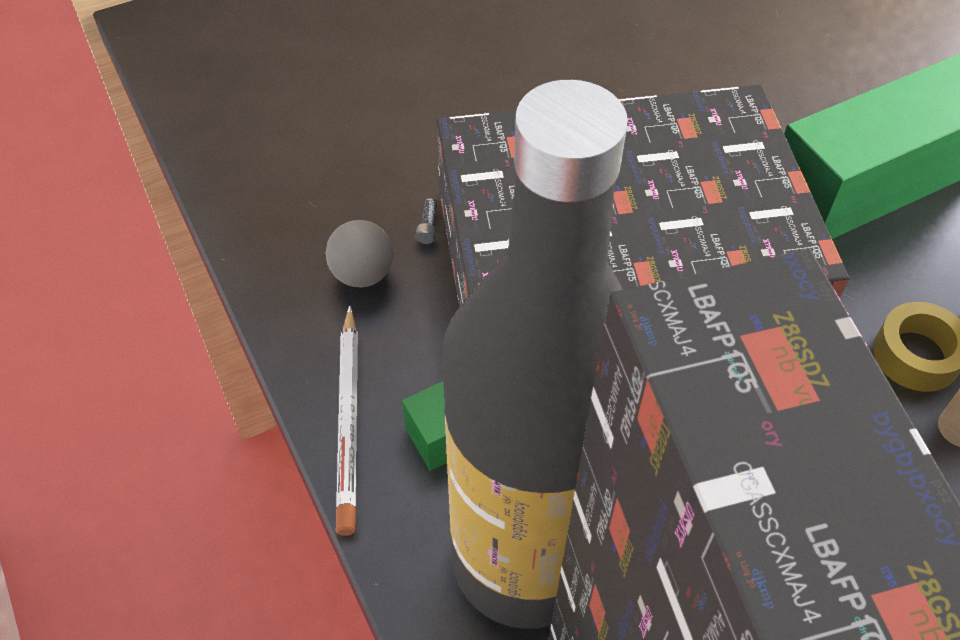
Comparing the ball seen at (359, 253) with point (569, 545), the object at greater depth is the ball seen at (359, 253).
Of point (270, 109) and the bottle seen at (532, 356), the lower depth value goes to the bottle seen at (532, 356).
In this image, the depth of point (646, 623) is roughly 299 millimetres.
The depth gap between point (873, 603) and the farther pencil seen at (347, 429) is 339 millimetres.
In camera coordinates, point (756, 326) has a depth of 256 millimetres.
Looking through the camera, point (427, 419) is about 534 millimetres away.
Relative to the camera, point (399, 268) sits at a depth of 629 millimetres.
